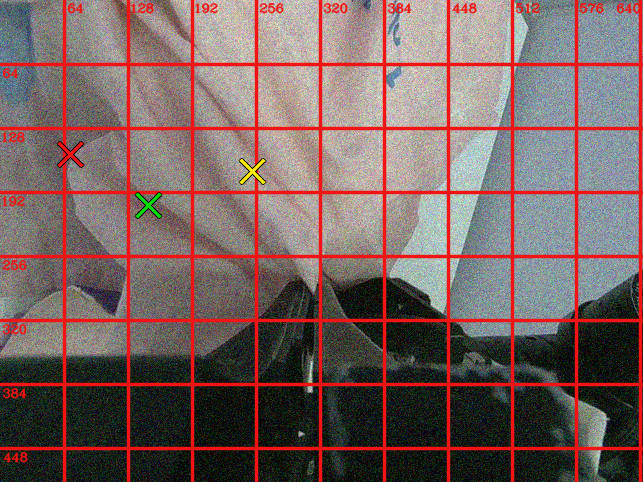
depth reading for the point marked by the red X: 23.4 cm
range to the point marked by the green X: 15.5 cm
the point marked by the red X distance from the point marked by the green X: 12.1 cm
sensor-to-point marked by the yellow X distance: 13.7 cm
